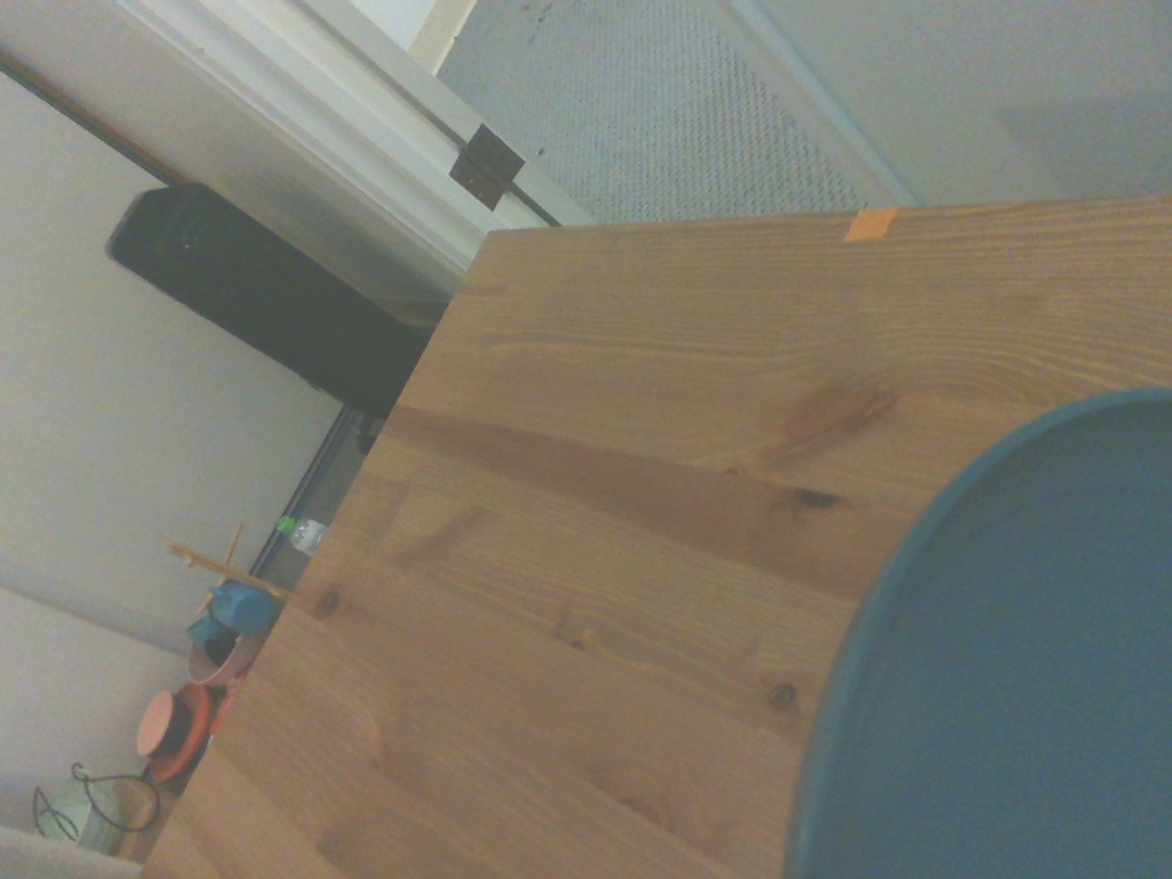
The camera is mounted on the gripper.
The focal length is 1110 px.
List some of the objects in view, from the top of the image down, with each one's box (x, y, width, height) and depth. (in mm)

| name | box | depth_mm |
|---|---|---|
| clear plastic bottle | [277, 516, 51, 41] | 1971 |
| pink bowl | [189, 630, 78, 57] | 2105 |

